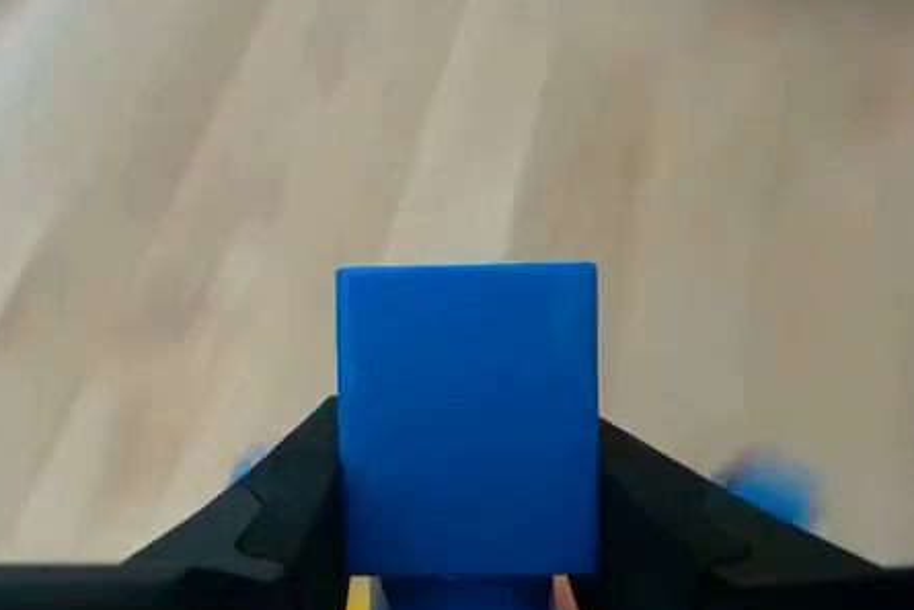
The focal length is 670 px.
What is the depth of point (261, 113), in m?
0.300
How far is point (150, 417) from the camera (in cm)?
23.6
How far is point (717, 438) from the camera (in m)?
0.226
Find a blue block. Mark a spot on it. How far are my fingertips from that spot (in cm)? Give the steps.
Where the fingertips would meet: pixel (449, 441), depth ≈ 11.0 cm
Blue block: pixel (467, 339), depth ≈ 8.3 cm
Forward = object depth - fingertip depth = 8.3 - 11.0 = -2.7 cm
Right of the fingertips ≈ 0.0 cm
Down from the fingertips ≈ -1.7 cm
Distance = √(forward² + right² + down²) = √((-2.7)² + 0.0² + (-1.7)²) = 3.2 cm
